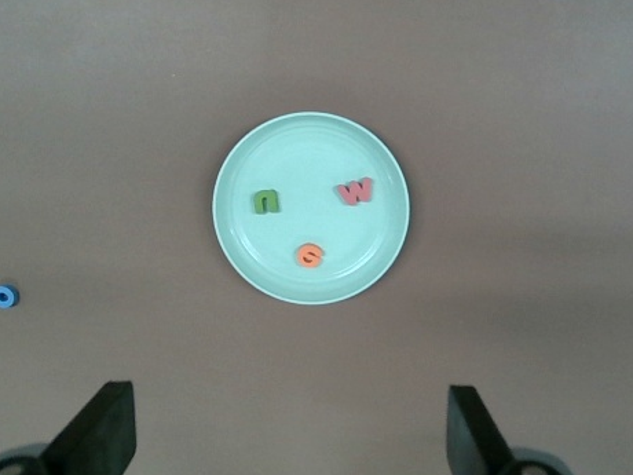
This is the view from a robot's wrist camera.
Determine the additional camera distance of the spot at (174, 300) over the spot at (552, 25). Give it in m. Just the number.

0.090

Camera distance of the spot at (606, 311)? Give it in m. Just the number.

0.574

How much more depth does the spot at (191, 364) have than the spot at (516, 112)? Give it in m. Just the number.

0.085

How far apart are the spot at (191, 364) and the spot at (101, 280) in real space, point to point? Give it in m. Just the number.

0.137

